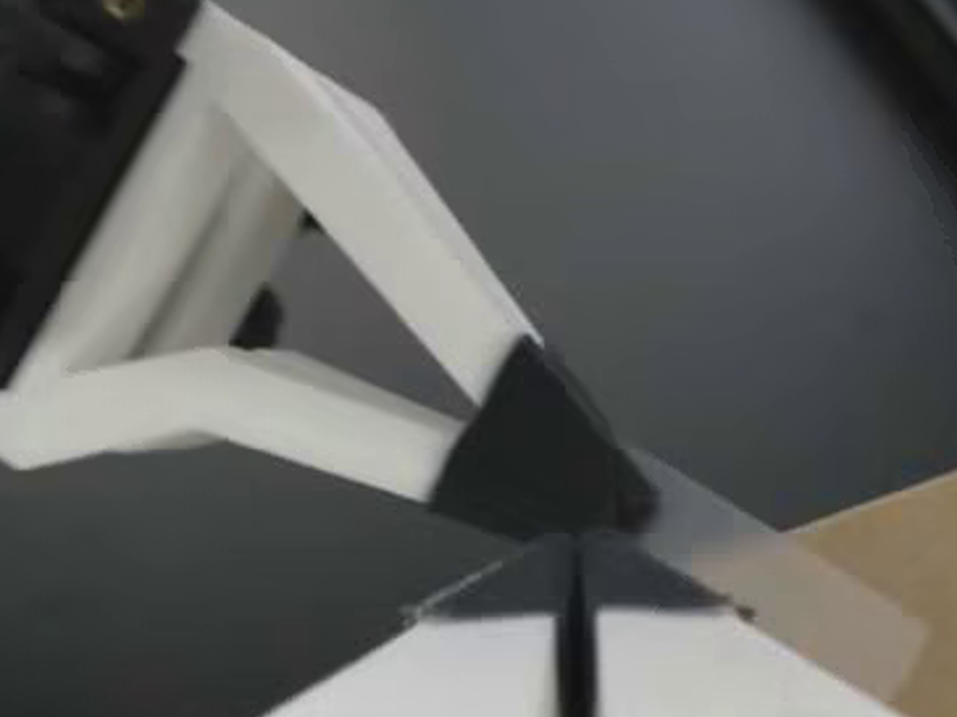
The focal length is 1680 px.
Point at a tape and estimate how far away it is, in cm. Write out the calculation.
Location: (790, 579)
Endpoints: (658, 508), (914, 669)
Size in the image = √((914 − 658)² + (669 − 508)²) = 302 px
Physical size ≈ 4.2 cm
Depth = focal length × physical size / size in the image = 1680 × 4.2 / 302 = 23.4 cm
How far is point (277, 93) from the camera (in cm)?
22.0
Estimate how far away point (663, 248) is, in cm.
43.9
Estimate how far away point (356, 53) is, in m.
0.472
